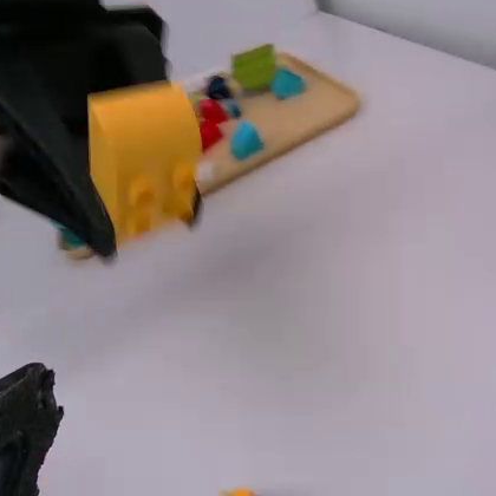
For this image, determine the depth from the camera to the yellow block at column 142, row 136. 14.3 cm from the camera.
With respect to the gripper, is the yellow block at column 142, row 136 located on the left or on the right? The yellow block at column 142, row 136? left.
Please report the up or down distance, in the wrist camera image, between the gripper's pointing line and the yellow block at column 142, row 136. 3.3 cm up.
